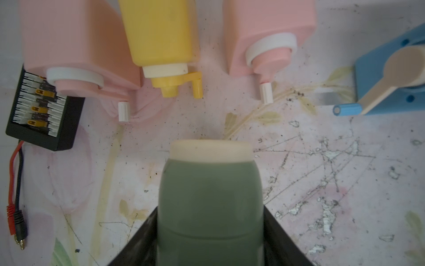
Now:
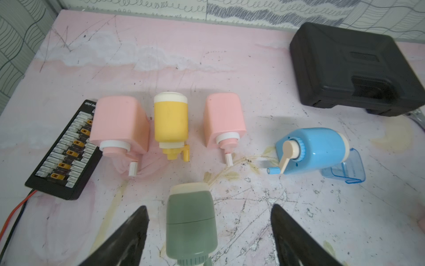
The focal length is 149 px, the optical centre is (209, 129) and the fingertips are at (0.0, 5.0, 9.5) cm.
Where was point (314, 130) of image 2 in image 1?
out of view
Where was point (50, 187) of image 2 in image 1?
[33, 136]
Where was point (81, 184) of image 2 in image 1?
[68, 132]
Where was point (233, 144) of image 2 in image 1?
[280, 62]
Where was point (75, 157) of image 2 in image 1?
[51, 98]
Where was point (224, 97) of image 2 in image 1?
out of view
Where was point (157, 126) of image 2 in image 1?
[130, 36]
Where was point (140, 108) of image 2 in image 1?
[105, 6]
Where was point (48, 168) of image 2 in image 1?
[23, 113]
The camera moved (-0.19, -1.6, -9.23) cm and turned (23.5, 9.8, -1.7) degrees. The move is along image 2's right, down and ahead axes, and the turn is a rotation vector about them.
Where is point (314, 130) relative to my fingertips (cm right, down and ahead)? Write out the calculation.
Same point in image 1: out of view, so can't triangulate
Depth by eye ≈ 21.5 cm
Right of the camera = (x − centre x) × depth / focal length = (314 − 209) × 21.5 / 149 = 15.2 cm
Down from the camera = (y − centre y) × depth / focal length = (130 − 129) × 21.5 / 149 = 0.1 cm
From the fingertips = (right, down, depth) − fingertips = (15.2, 0.1, 21.5) − (0.0, 5.0, 9.5) = (15.2, -4.9, 12.0) cm
Would the fingertips close on that exact spot? no
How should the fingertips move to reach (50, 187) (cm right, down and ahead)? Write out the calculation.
Same point in image 1: (33, 136)
Lens distortion: small
Without the rotation = (33, 136) rotated by (-23.5, -9.8, 1.7) degrees = (-77, 207)
Shift in x = -77 − 50 = -127 px
Pixels from centre = -77 − 209 = -286 px
Depth = (focal length × move right − pixels from centre × move ahead) / shift = (149 × (-0.19) − (-286) × (-9.23)) / (-127) = (-28.31 − 2639.78) / (-127) = -2668.09 / (-127) = 21.0 cm
Right of the camera ≈ -22.5 cm
Down from the camera ≈ 7.7 cm
From the fingertips = (right, down, depth) − fingertips = (-22.5, 7.7, 21.0) − (0.0, 5.0, 9.5) = (-22.5, 2.7, 11.5) cm
Would the fingertips close on that exact spot? no
